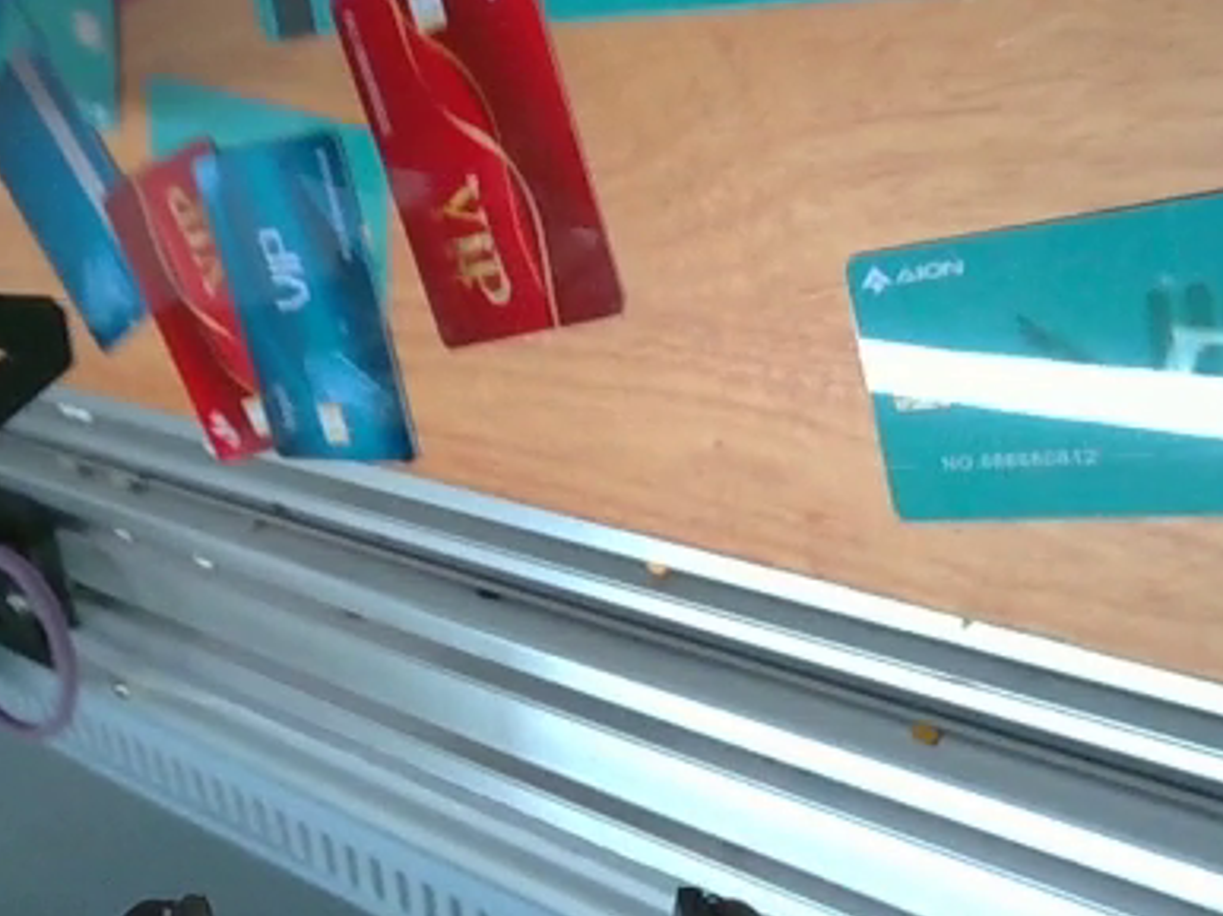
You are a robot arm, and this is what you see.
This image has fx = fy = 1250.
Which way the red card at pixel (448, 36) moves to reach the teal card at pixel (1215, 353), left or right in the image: right.
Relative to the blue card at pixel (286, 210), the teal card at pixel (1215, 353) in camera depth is closer.
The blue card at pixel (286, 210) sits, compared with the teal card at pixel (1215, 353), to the left in the photo.
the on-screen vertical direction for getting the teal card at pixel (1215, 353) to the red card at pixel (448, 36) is up
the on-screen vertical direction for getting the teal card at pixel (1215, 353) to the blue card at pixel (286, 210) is up
